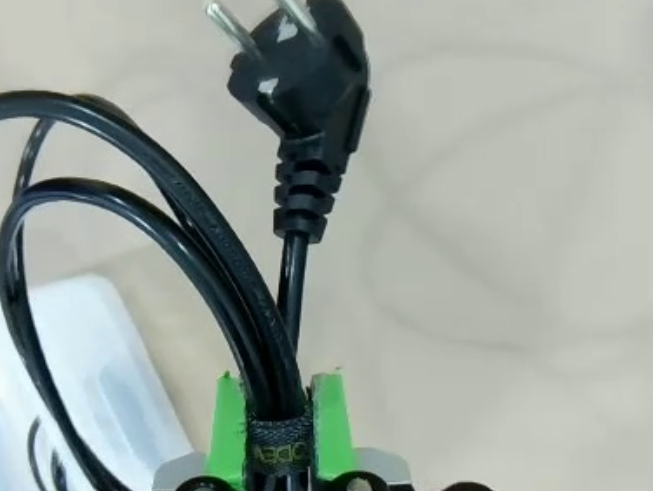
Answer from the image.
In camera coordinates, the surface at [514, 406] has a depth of 33.6 cm.
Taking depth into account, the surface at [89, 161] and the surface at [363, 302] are 19.6 cm apart.
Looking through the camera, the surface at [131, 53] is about 35.6 cm away.
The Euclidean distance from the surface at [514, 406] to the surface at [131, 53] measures 30.4 cm.
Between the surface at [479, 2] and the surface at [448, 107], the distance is 5.5 cm.
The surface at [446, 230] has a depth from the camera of 32.4 cm.
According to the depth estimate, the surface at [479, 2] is 28.9 cm from the camera.
